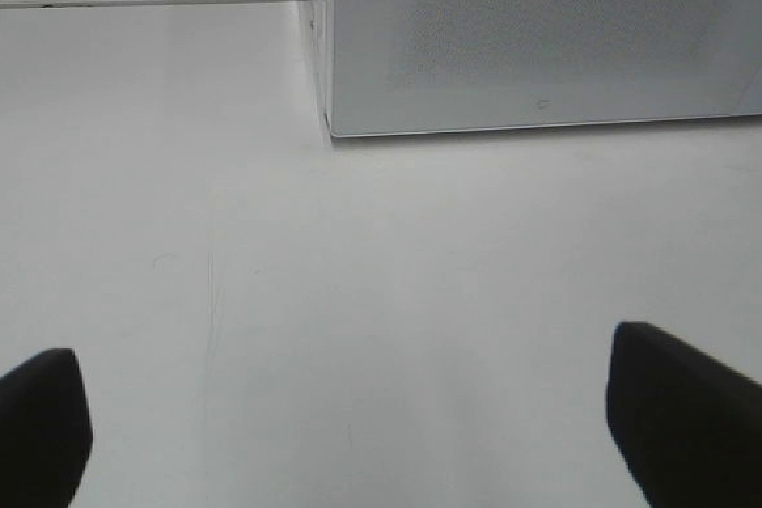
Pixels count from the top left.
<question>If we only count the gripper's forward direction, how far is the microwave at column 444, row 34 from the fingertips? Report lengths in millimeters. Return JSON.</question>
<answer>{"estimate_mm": 379}</answer>
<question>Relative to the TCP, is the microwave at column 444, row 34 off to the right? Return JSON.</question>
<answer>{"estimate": true}</answer>
